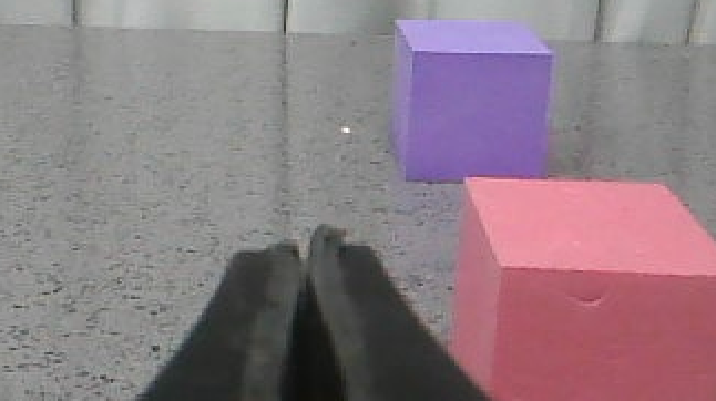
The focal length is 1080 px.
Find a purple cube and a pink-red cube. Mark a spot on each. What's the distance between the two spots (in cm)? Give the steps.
Purple cube: at (473, 96), depth ≈ 46.7 cm
Pink-red cube: at (597, 324), depth ≈ 26.7 cm
Gap across the image ≈ 5.1 cm
Depth gap = 46.7 − 26.7 = 20.0 cm
Total distance = √(gap across the image² + depth gap²) = √(5.1² + 20.0²) = 20.6 cm
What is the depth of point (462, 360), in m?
0.32
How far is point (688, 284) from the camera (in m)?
0.26
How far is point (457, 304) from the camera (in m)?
0.32
